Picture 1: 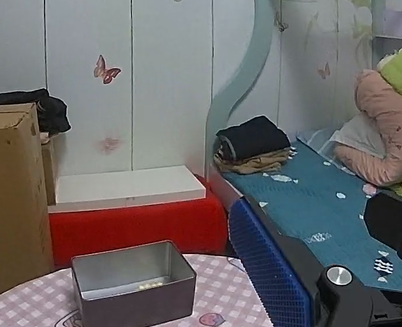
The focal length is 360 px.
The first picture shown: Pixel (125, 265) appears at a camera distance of 1.6 ft.
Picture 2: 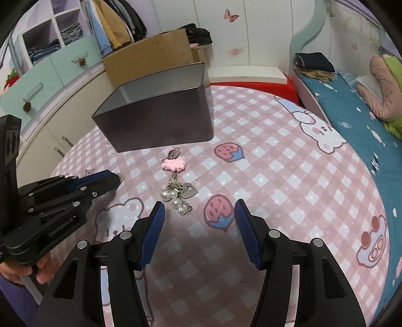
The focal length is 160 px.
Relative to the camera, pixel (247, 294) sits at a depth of 0.3 ft.
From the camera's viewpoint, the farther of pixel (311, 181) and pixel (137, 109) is pixel (137, 109).
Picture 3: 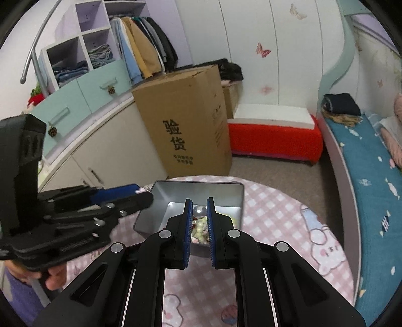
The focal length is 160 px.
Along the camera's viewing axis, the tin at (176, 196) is 0.9 ft out.
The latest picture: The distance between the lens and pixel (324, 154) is 3.7 ft.
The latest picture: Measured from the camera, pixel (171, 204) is 1.0 ft away.
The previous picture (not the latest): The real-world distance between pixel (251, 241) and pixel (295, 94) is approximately 4.1 ft.
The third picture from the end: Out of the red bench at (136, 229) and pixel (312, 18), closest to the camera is the red bench at (136, 229).
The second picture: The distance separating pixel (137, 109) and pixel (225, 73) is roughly 3.9 ft.
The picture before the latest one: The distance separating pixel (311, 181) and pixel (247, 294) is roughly 0.4 ft.
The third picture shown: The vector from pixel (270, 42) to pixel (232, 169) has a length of 3.7 ft.
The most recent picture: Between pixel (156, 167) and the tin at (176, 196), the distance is 3.0 ft.
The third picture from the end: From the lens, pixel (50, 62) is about 4.9 ft away.
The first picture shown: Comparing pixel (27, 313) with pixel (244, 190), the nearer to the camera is pixel (27, 313).
